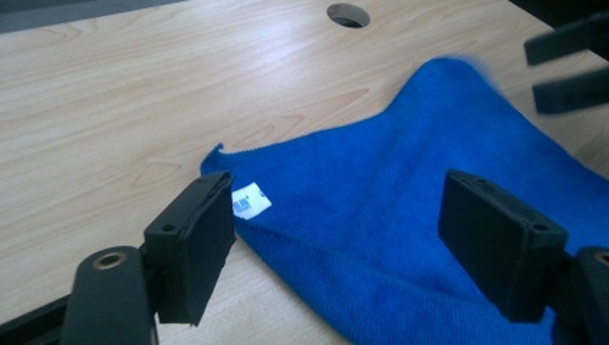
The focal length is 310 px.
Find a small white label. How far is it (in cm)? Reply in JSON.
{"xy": [252, 201], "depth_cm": 19.9}
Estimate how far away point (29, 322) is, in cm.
5.5
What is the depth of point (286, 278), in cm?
17.3
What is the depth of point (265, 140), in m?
0.231
